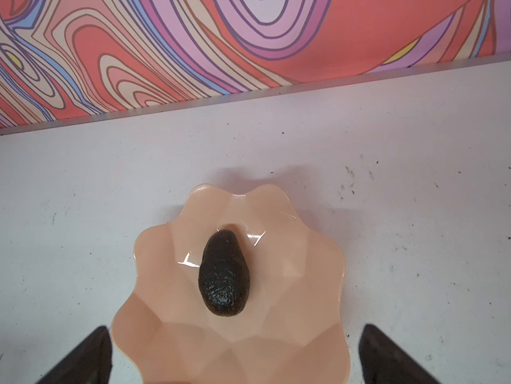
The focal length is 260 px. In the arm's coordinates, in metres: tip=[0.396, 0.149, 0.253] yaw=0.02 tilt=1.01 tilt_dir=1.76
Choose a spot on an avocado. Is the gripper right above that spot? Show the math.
Avocado: pixel (224, 271)
Where the gripper would land: (284, 346)
Offset right in the image ≈ -0.055 m
Offset up in the image ≈ 0.068 m
Image right, in the arm's axes = (cos(yaw), sin(yaw)) = (cos(0.02), sin(0.02)) = (1.000, 0.020)
Image up, in the arm's axes = (-sin(yaw), cos(yaw)) = (-0.020, 1.000)
Move = offset right * image right + offset up * image up = -0.055 * (1.000, 0.020) + 0.068 * (-0.020, 1.000) = (-0.056, 0.067) m
New position = tip + move = (0.396, 0.149) + (-0.056, 0.067) = (0.340, 0.216) m
Distance to move = sqrt((-0.056)^2 + 0.067^2) = 0.087 m
Lined up (within 0.02 m)? 0.087 >= 0.02, so no
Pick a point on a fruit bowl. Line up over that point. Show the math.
Fruit bowl: pixel (250, 367)
Where the gripper would land: (284, 346)
Offset right in the image ≈ -0.038 m
Offset up in the image ≈ -0.017 m
Image right, in the arm's axes = (cos(yaw), sin(yaw)) = (cos(0.02), sin(0.02)) = (1.000, 0.020)
Image up, in the arm's axes = (-sin(yaw), cos(yaw)) = (-0.020, 1.000)
Move = offset right * image right + offset up * image up = -0.038 * (1.000, 0.020) + (-0.017) * (-0.020, 1.000) = (-0.038, -0.018) m
New position = tip + move = (0.396, 0.149) + (-0.038, -0.018) = (0.358, 0.131) m
Distance to move = sqrt((-0.038)^2 + (-0.018)^2) = 0.042 m
Already lined up (within 0.02 m)? 0.042 >= 0.02, so no
